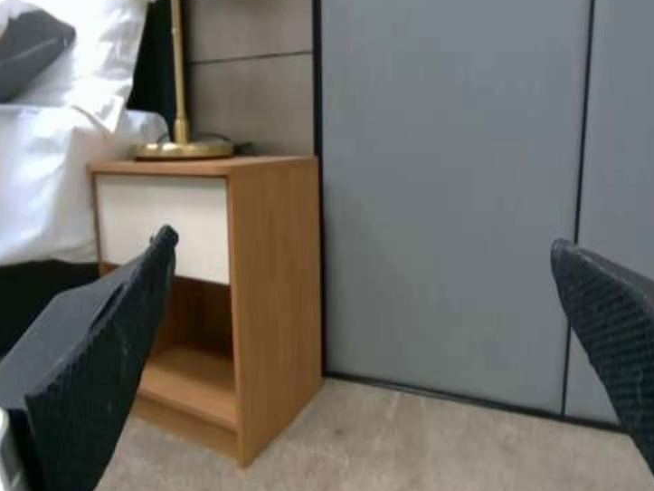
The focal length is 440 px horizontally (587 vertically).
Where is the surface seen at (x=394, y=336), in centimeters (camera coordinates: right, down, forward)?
(16.4, 16.6, 106.6)

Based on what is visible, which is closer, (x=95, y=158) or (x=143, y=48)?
(x=95, y=158)

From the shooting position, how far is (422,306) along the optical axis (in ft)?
3.377

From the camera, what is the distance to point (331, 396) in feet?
3.485

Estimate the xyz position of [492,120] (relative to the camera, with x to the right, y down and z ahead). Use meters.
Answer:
(0.345, -0.195, 0.921)

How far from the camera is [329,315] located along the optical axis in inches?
44.05

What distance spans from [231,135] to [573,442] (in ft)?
3.056

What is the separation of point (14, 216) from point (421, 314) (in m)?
0.821

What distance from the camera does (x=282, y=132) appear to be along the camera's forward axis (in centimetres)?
107.0

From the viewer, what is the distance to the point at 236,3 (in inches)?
41.71

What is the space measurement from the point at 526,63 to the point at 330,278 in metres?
0.558

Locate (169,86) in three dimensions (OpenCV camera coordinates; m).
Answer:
(-0.402, -0.303, 1.141)

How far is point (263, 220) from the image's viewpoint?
0.830 meters

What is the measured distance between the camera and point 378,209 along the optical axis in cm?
103.3

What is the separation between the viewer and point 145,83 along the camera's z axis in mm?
1164

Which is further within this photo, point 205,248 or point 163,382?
point 163,382

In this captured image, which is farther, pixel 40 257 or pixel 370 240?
pixel 370 240

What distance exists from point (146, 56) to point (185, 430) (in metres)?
0.716

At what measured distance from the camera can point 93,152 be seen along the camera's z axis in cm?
90.9

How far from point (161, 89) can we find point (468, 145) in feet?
2.524

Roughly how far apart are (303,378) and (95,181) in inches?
21.25
